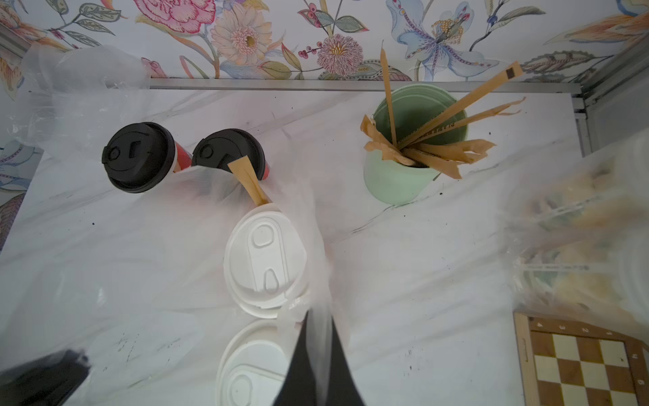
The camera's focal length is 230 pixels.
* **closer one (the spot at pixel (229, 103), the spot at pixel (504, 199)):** spot at pixel (504, 199)
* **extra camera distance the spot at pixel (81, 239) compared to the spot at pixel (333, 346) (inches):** 15.4
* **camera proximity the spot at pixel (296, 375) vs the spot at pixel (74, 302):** spot at pixel (296, 375)
